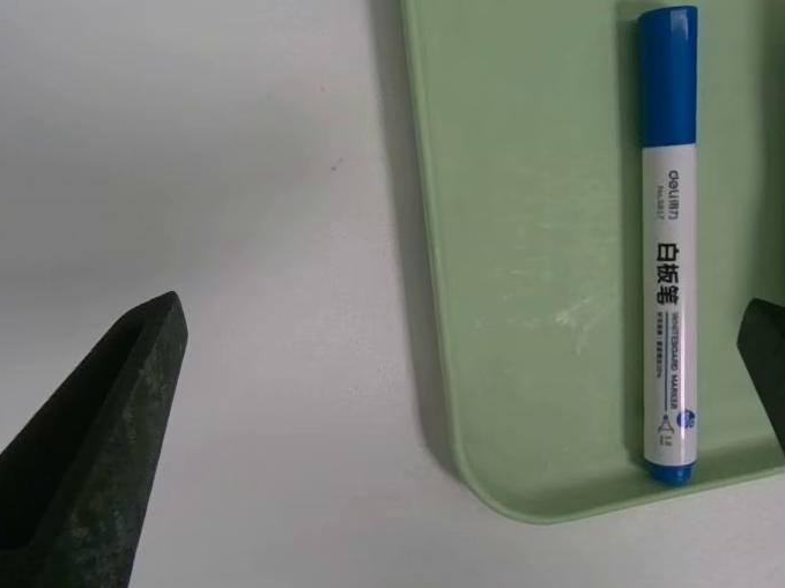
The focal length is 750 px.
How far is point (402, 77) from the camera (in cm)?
21.1
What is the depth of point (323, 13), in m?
0.203
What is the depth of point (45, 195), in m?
0.199
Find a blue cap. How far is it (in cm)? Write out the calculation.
Position in the image: (664, 25)
Endpoints: (667, 8), (667, 144)
Span in pixels = 144 - 8 = 136 px
Physical span ≈ 3.7 cm
Distance = focal length * physical span / span in pixels = 750 * 3.7 / 136 = 20.4 cm
